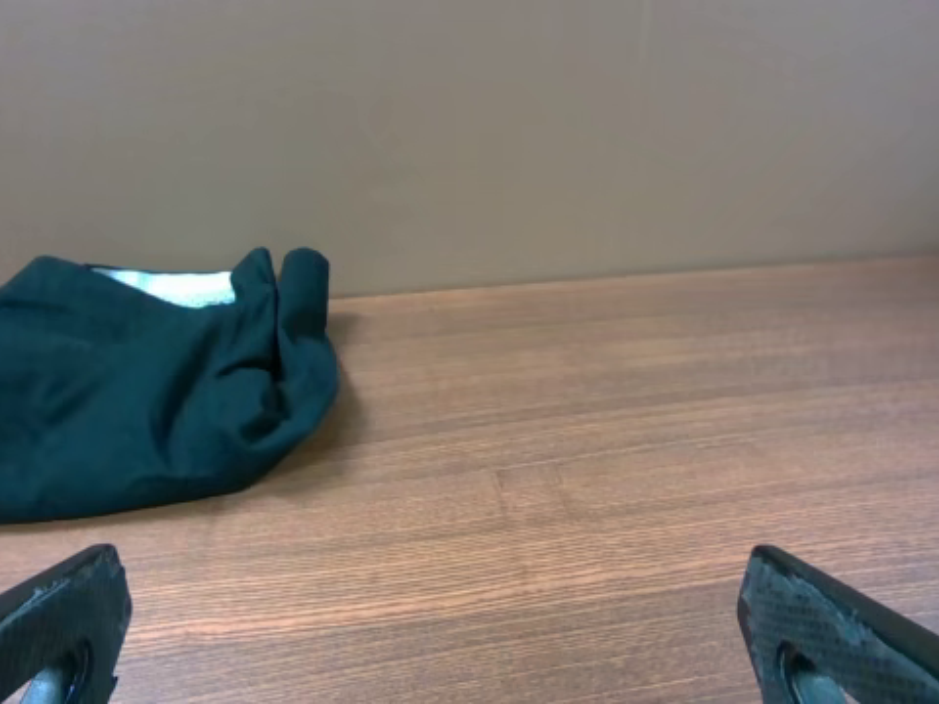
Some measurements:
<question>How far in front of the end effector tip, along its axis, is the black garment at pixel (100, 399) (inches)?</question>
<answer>10.3 inches</answer>
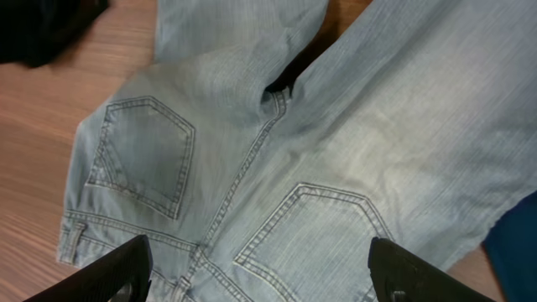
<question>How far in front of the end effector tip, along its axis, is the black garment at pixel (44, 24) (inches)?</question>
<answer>12.7 inches</answer>
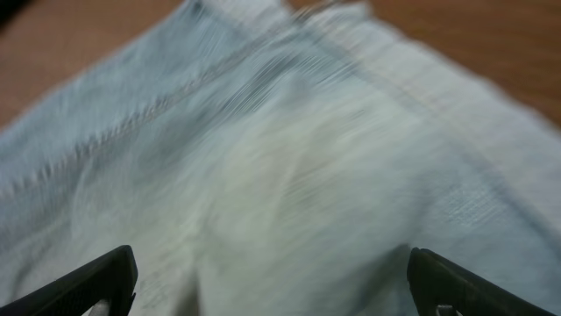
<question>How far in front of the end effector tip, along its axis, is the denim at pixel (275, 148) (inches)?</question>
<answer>2.7 inches</answer>
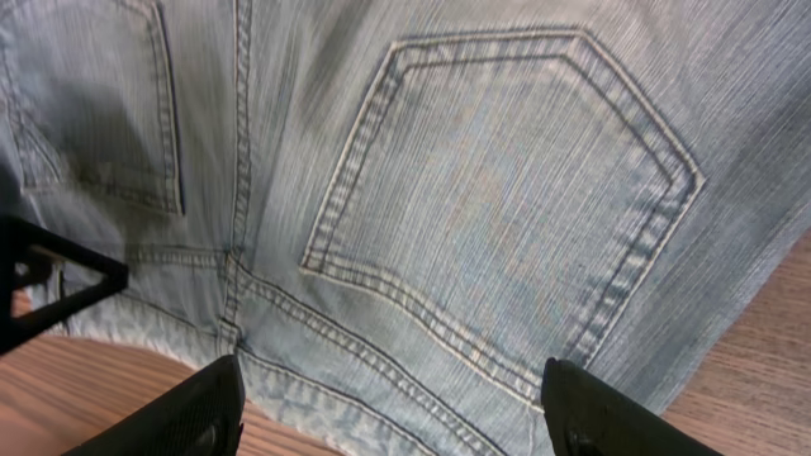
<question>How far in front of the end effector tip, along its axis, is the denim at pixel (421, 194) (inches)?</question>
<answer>4.1 inches</answer>
